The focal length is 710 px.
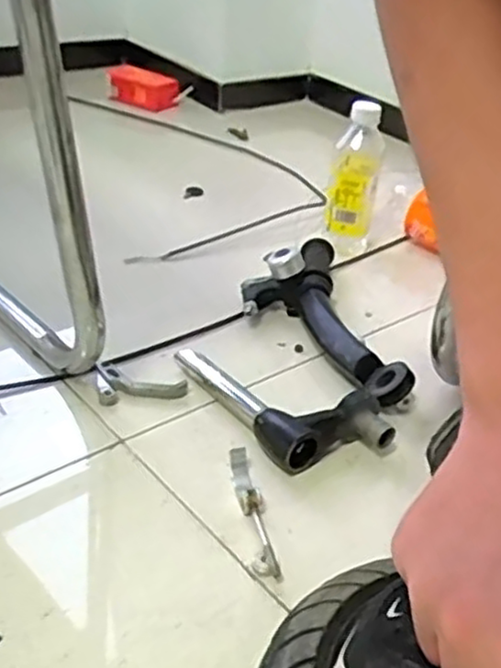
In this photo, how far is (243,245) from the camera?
2.933 feet

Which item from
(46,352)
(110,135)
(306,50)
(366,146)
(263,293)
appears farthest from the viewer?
(306,50)

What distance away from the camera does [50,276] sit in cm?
100.3

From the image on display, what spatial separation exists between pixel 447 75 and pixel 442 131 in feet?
0.06

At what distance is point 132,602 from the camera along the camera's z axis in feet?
1.44

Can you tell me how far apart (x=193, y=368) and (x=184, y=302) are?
0.913ft

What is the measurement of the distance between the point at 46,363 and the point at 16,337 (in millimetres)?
45

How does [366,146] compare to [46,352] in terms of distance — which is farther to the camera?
[366,146]

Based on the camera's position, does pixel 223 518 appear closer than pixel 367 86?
Yes

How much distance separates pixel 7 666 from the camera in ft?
1.31

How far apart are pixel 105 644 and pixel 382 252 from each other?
61.0 cm

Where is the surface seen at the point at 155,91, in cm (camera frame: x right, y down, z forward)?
(-16.0, -41.1, 128.7)

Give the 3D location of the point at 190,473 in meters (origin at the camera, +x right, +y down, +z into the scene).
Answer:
(-0.046, 0.107, 0.538)

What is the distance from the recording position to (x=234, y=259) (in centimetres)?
90.0

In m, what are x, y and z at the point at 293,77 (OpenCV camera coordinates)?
(0.082, -0.467, 1.367)

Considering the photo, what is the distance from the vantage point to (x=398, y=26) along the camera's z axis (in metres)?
0.28

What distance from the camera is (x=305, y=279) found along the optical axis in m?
0.73

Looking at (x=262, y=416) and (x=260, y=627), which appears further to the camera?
(x=262, y=416)

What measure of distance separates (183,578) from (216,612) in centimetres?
3.5

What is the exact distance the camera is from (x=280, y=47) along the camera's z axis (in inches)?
52.68

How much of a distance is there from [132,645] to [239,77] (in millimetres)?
1105

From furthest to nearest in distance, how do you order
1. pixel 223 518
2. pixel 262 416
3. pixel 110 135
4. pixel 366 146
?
pixel 110 135 > pixel 366 146 > pixel 262 416 > pixel 223 518

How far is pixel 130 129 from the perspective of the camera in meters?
1.15
